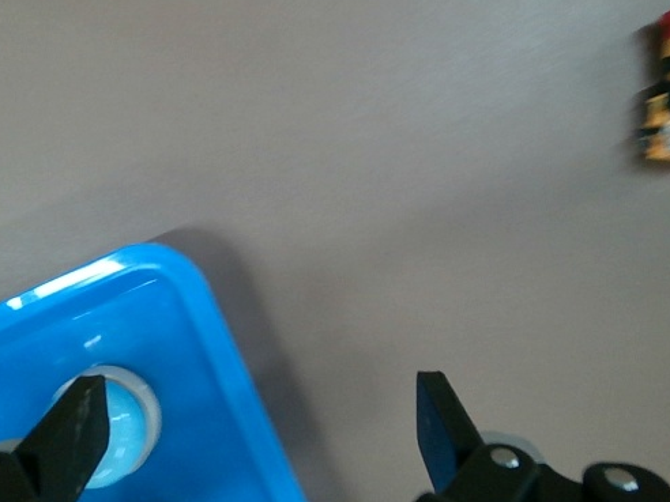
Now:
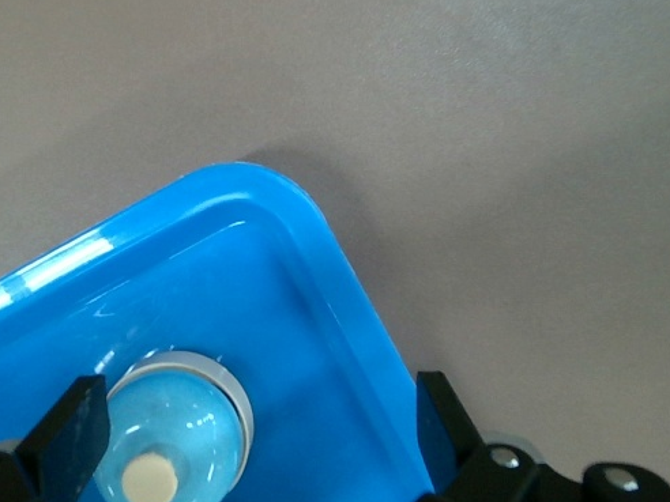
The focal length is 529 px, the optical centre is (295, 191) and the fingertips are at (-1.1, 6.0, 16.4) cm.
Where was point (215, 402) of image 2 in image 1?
[132, 404]
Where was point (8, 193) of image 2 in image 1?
[2, 243]
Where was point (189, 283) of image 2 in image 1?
[122, 318]
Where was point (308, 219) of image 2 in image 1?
[198, 288]
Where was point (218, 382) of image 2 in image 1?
[136, 391]
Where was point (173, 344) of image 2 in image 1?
[106, 360]
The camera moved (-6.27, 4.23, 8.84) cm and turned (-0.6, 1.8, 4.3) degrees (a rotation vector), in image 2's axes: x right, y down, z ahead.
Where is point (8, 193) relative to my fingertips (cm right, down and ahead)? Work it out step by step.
Same point in image 1: (2, 243)
Lens distortion: small
Without the rotation = (2, 243) rotated by (0.6, -1.8, -4.3) degrees = (-15, 261)
Shift in y = 261 - 193 = 68 px
Pixels from centre = 261 - 191 = 70 px
Depth = (focal length * move down - pixels from centre * move ahead) / shift = (529 * 4.23 - 70 * 8.84) / 68 = (2237.67 - 618.8) / 68 = 1618.87 / 68 = 23.8 cm
Right of the camera = (x - centre x) * depth / focal length = (8 - 295) * 23.8 / 529 = -12.9 cm
Down from the camera = (y - centre y) * depth / focal length = (193 - 191) * 23.8 / 529 = 0.1 cm
From the fingertips = (right, down, depth) - fingertips = (-12.9, 0.1, 23.8) - (-1.1, 6.0, 16.4) = (-11.8, -5.9, 7.4) cm
If I closed now, would that point be between the fingertips? no
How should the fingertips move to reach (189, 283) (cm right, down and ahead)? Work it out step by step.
Same point in image 1: (122, 318)
Lens distortion: small
Without the rotation = (122, 318) rotated by (0.6, -1.8, -4.3) degrees = (114, 327)
Shift in x = 114 - 189 = -75 px
Pixels from centre = 114 - 295 = -181 px
Depth = (focal length * move right - pixels from centre * move ahead) / shift = (529 * (-6.27) - (-181) * 8.84) / (-75) = (-3316.83 - (-1600.04)) / (-75) = -1716.79 / (-75) = 22.9 cm
Right of the camera = (x - centre x) * depth / focal length = (189 - 295) * 22.9 / 529 = -4.6 cm
Down from the camera = (y - centre y) * depth / focal length = (283 - 191) * 22.9 / 529 = 4.0 cm
From the fingertips = (right, down, depth) - fingertips = (-4.6, 4.0, 22.9) - (-1.1, 6.0, 16.4) = (-3.5, -2.0, 6.5) cm
If I closed now, would that point be between the fingertips? no
